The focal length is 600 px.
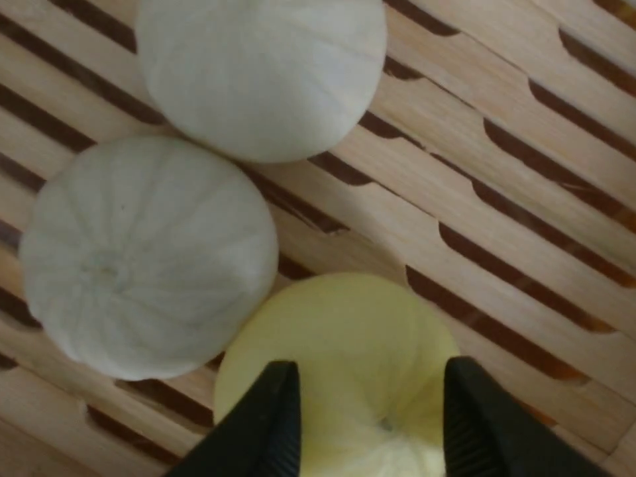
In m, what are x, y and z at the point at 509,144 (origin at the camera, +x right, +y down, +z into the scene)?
(0.048, -0.024, 0.150)

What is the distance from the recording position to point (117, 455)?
0.513 ft

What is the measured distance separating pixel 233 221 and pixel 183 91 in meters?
0.03

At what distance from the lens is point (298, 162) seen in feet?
0.49

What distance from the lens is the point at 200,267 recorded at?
11.9 centimetres

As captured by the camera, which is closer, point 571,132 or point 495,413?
point 495,413

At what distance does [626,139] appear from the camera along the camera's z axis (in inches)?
5.84

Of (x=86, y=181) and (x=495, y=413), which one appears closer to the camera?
(x=495, y=413)

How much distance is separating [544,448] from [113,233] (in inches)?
3.32

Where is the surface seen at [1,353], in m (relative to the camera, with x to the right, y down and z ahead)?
(-0.080, 0.029, 0.157)

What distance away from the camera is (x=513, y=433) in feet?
0.28

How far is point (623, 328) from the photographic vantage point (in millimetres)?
149

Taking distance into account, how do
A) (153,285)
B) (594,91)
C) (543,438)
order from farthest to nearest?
(594,91), (153,285), (543,438)

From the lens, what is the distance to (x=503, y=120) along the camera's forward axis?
149mm

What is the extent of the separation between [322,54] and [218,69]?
0.02 meters

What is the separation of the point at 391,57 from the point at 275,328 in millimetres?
74

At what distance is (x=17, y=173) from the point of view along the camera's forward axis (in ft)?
0.51

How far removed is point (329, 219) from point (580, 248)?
0.211ft

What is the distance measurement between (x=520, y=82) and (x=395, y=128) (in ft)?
0.11

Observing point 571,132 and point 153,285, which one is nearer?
point 153,285

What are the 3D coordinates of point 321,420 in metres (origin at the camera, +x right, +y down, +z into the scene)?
(0.001, 0.035, 0.114)

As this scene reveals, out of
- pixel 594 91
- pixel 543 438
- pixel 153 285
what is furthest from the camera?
pixel 594 91

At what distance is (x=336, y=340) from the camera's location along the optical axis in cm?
11.9
